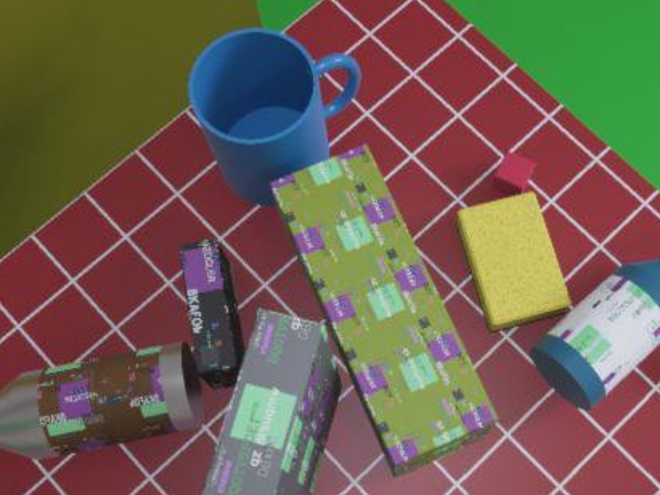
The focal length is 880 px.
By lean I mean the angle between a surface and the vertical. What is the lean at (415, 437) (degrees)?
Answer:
90
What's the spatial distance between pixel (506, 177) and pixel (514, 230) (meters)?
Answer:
0.04
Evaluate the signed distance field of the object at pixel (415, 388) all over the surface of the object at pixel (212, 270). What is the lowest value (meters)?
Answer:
0.05
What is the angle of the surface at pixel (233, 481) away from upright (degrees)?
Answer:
90
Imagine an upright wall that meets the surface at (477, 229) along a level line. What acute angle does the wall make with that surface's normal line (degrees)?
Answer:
0
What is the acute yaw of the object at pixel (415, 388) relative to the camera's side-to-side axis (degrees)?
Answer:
67
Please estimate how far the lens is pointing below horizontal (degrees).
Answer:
69
